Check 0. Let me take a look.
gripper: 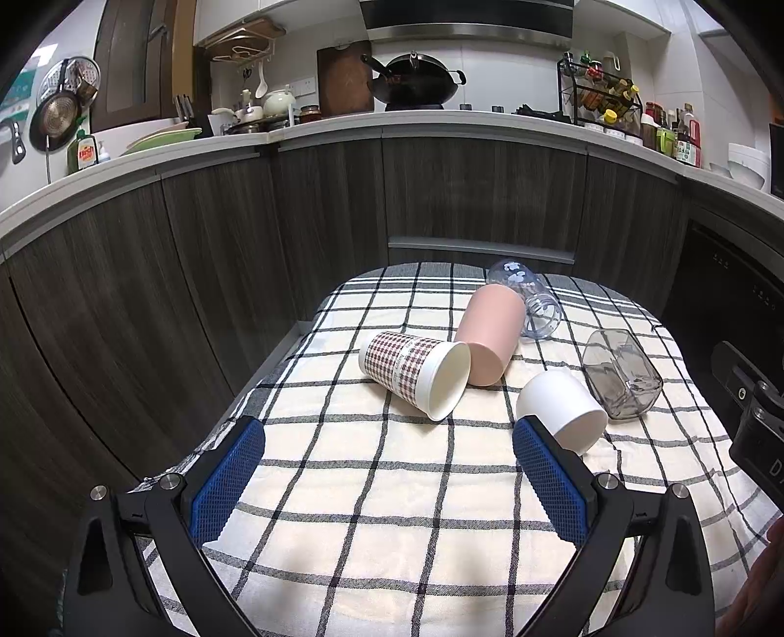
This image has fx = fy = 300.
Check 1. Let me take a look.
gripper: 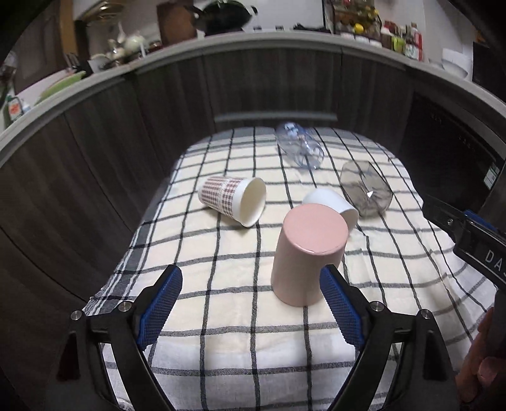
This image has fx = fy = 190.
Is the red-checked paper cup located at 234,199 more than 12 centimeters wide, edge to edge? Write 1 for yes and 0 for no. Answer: 0
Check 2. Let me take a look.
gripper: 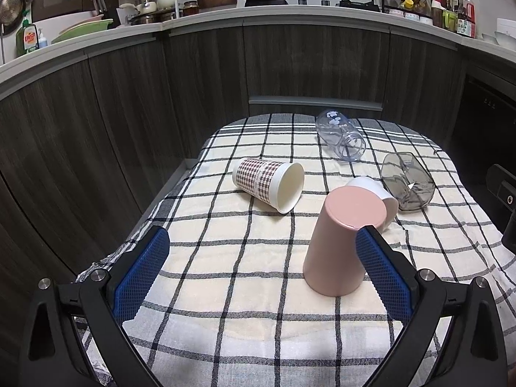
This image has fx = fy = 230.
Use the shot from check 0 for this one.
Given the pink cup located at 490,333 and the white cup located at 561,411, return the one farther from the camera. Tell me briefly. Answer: Probably the pink cup.
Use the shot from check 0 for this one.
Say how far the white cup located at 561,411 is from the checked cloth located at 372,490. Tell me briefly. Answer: 15.7 centimeters
